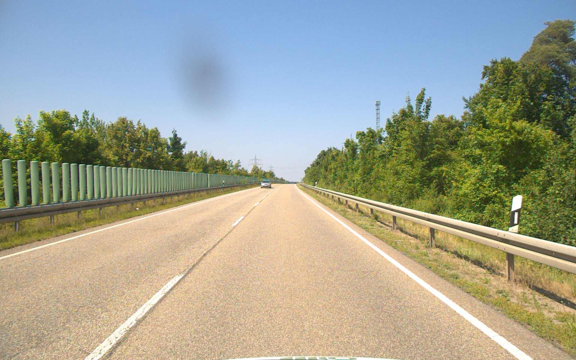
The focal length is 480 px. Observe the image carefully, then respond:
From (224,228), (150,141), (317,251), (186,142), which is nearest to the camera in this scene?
(317,251)

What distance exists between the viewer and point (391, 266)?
865 centimetres

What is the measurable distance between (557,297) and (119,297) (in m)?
6.00

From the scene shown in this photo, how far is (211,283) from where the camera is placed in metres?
7.09

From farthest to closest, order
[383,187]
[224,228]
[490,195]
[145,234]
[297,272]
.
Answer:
[383,187] → [490,195] → [224,228] → [145,234] → [297,272]

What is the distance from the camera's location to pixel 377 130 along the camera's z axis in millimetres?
63707

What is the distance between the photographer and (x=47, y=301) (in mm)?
5996

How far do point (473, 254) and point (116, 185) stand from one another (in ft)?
50.4

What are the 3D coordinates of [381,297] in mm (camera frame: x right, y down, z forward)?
(1183, 1523, 6436)

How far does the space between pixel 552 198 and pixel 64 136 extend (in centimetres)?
2451

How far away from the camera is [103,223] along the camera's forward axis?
15.9 meters

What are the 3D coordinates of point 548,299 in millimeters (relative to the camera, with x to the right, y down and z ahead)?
(3474, 1580, 6575)

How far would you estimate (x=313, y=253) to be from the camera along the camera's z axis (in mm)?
10130

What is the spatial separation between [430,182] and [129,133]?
1190 inches

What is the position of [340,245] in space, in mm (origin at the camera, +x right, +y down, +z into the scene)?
(1122, 1539, 11367)

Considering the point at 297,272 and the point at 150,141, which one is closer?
the point at 297,272

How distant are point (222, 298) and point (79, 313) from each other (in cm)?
168

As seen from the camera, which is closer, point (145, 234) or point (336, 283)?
point (336, 283)

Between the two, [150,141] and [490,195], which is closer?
[490,195]

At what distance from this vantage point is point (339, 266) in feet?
28.9

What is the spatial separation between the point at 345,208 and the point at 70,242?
16.2 metres

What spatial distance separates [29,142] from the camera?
25.0m

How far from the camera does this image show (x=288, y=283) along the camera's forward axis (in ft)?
23.4
